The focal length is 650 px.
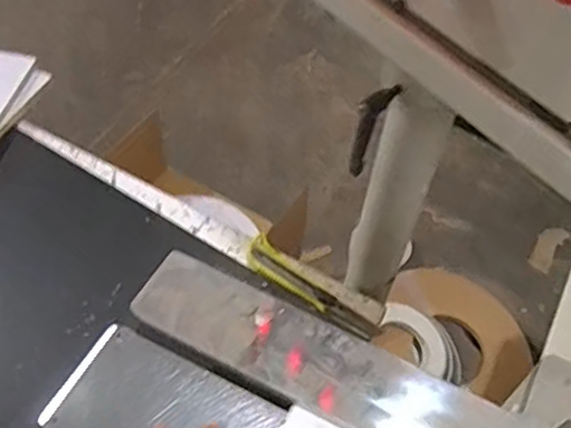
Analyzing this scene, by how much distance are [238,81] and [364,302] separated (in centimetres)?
154.8

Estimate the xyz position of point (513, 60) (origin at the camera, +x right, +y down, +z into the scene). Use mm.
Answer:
(144, -95, 425)

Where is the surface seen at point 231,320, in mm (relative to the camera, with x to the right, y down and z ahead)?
(-55, 109, 654)

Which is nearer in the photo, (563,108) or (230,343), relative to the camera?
(563,108)

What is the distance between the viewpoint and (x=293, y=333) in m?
0.64

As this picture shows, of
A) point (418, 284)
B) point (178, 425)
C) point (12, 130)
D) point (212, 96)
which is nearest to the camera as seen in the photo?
point (178, 425)

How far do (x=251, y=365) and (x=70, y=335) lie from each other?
24.2 centimetres

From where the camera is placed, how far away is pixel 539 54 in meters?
0.41

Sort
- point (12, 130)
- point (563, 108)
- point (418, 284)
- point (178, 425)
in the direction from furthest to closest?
point (418, 284)
point (12, 130)
point (178, 425)
point (563, 108)

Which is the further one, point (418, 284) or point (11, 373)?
point (418, 284)

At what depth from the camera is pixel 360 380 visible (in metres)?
0.62

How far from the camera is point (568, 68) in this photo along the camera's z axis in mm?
397

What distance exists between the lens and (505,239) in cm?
183.1

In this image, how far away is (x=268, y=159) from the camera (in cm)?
204.8

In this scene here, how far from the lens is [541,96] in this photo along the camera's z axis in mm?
420

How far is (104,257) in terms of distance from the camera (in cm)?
79.7

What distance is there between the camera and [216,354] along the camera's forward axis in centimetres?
63.8

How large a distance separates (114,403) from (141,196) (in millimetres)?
339

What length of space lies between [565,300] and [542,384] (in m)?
0.50

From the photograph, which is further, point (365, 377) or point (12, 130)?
point (12, 130)

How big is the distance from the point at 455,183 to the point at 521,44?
157.5 cm

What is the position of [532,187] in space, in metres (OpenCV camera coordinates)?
(0.719, -0.072, 1.933)

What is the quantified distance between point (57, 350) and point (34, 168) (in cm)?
28.8
